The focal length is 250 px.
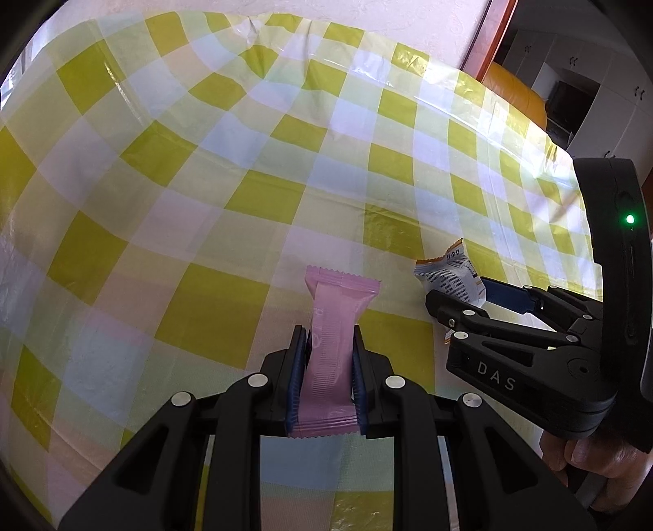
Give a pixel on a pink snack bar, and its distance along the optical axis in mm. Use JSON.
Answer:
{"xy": [333, 327], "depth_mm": 109}

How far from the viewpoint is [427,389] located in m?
0.135

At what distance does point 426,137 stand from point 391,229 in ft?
0.627

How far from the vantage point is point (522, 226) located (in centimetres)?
28.7

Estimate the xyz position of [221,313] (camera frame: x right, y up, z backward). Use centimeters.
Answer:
(-6.1, -2.4, -13.5)

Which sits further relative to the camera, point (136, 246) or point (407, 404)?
point (136, 246)

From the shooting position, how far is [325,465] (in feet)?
0.325

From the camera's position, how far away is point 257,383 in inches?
2.89

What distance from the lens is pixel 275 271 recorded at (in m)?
0.161

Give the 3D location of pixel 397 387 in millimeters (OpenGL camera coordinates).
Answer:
(22, -37, -72)

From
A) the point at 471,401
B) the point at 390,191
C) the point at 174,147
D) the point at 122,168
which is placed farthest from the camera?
the point at 390,191

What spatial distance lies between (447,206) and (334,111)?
0.596ft

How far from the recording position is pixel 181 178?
17.6cm

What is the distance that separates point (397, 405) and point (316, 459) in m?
0.066

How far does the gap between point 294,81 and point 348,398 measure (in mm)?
357

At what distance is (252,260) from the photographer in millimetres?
161

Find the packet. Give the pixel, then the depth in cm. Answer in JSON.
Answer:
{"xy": [451, 278], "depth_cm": 16.1}

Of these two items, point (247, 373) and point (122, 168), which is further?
point (122, 168)

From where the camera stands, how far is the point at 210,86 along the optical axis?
0.202 meters
